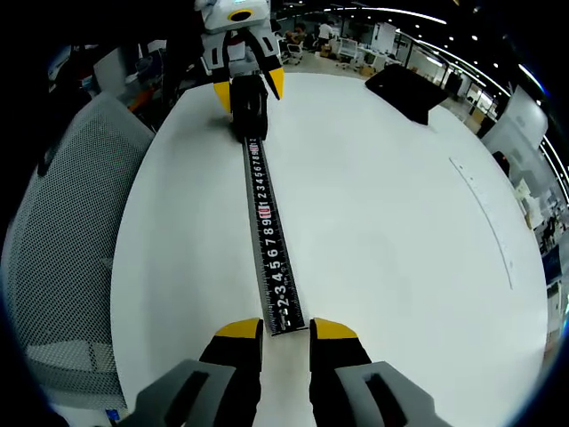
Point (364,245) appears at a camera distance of 0.167 meters.
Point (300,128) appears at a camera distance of 0.262 meters.
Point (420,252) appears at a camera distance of 0.161 meters.
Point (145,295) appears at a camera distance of 0.136 meters.
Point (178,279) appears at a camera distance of 0.147 meters.
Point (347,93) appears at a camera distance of 0.361 meters.
